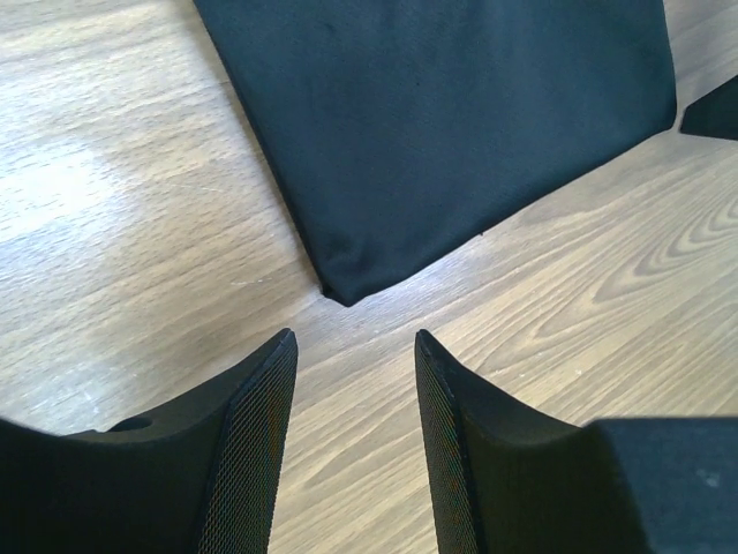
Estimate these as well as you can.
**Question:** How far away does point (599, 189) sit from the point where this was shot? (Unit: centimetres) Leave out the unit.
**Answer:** 24.4

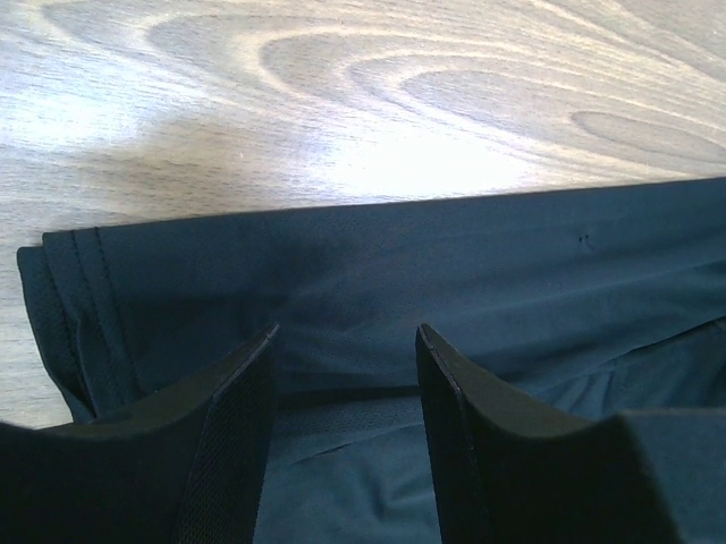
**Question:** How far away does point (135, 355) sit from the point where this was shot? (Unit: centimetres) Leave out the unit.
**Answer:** 15.5

